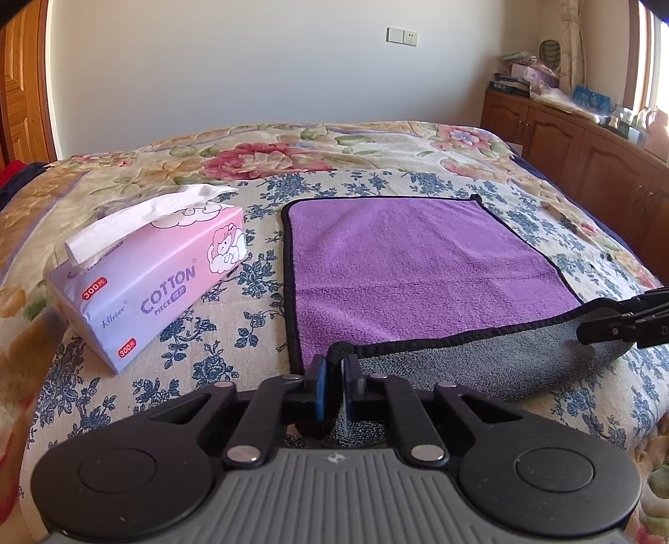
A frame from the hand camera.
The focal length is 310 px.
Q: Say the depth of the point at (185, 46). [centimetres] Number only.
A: 102
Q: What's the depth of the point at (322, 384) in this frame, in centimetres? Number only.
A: 11
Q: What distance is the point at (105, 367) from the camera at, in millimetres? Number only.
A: 172
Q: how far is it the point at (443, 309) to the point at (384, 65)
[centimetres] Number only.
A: 162
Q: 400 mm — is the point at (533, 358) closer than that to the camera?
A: yes
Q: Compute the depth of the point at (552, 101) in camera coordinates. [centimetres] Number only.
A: 102
